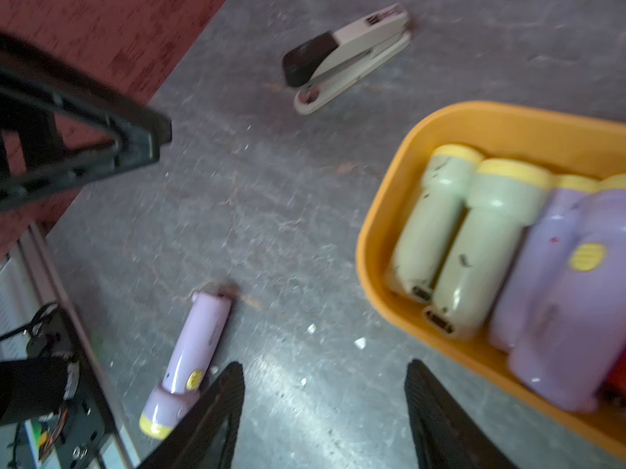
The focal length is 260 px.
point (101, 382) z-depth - 334 mm
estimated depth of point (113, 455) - 298 mm
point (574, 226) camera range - 166 mm
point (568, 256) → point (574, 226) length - 35 mm
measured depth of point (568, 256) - 146 mm
